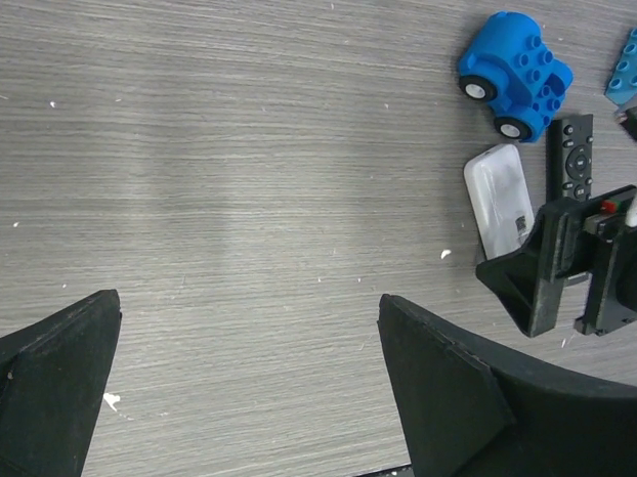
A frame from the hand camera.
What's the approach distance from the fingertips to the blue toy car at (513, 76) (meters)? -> 0.214m along the approach axis.
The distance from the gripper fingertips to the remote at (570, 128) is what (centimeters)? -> The gap is 36.6cm.
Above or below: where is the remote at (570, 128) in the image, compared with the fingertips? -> The remote at (570, 128) appears above the fingertips in the image.
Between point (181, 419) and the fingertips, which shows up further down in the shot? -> Point (181, 419) is further down in the shot.
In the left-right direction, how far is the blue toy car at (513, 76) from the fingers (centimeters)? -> Just about 18.9cm to the right.
